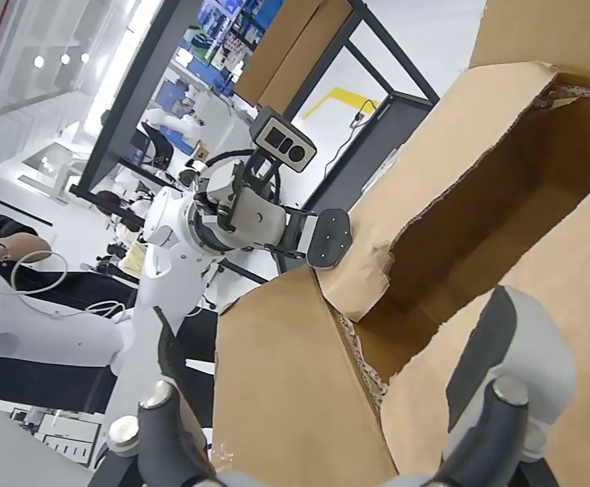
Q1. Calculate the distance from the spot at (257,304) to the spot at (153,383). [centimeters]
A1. About 24.5 centimeters

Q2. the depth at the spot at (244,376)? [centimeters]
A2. About 26.0 centimeters

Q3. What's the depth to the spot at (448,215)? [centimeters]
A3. About 32.8 centimeters

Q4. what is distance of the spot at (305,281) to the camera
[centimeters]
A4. About 31.8 centimeters

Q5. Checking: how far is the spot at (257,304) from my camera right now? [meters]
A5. About 0.324 meters

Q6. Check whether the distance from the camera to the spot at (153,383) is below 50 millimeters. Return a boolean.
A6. False

